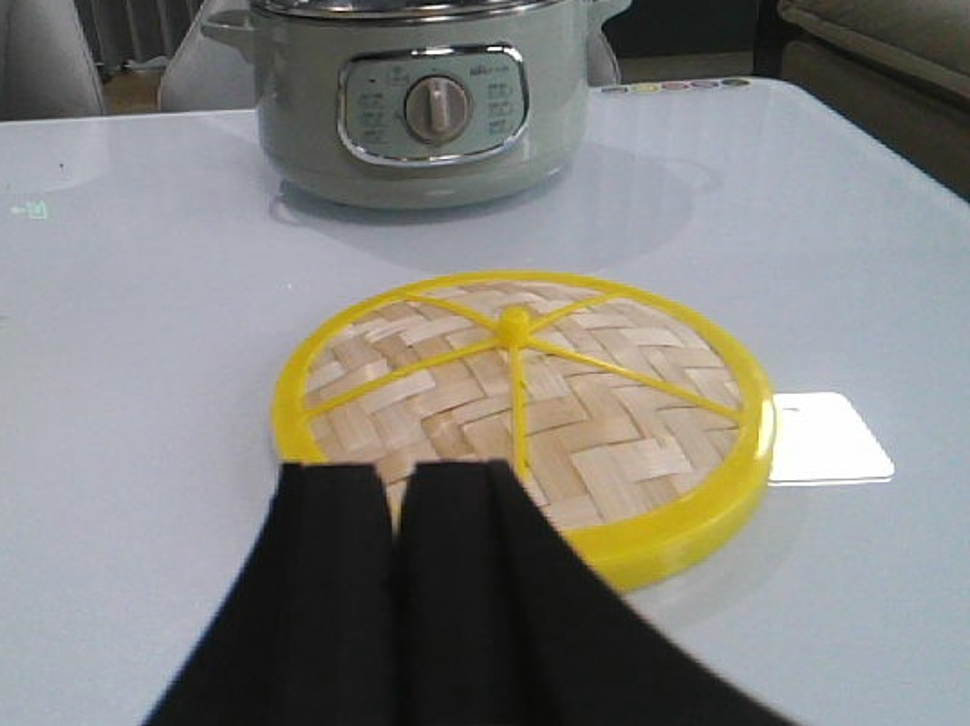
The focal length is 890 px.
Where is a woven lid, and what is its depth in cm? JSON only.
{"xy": [627, 409], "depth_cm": 36.3}
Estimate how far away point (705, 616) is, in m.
0.310
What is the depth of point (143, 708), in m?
0.292
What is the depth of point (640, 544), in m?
0.315
